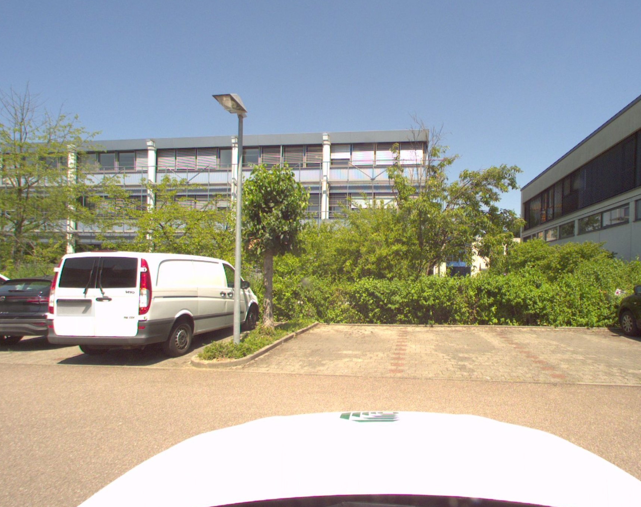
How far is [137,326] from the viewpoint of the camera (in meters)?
6.13

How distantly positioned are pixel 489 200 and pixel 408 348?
9372 millimetres

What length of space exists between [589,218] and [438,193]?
47.9 ft

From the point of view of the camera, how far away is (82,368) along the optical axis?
626 cm

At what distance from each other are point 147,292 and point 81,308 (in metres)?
1.22

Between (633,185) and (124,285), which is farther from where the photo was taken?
(633,185)

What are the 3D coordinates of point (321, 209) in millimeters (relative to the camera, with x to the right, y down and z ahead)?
(228, -2608, 22533)

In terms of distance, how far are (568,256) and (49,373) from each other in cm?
1795

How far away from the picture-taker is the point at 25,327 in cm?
764

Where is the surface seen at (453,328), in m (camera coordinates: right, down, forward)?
(3.63, 2.00, 9.27)

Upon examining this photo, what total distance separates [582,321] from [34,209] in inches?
1001

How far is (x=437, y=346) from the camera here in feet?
23.0

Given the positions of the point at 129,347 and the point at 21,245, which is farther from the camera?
the point at 21,245

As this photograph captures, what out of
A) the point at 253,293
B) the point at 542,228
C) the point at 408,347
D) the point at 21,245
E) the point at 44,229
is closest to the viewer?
the point at 408,347

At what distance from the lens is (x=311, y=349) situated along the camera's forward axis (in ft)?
23.4

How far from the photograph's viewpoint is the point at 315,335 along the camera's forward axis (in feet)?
29.1

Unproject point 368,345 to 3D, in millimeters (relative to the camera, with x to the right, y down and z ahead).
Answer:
(1037, 1892, 7367)

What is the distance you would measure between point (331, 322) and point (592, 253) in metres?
12.9

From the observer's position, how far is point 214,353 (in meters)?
6.16

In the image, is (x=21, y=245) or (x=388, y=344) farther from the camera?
(x=21, y=245)

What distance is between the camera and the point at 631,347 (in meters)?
6.47

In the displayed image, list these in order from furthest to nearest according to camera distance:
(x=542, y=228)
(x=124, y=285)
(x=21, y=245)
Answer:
(x=542, y=228) > (x=21, y=245) > (x=124, y=285)

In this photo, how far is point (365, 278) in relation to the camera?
11185 mm
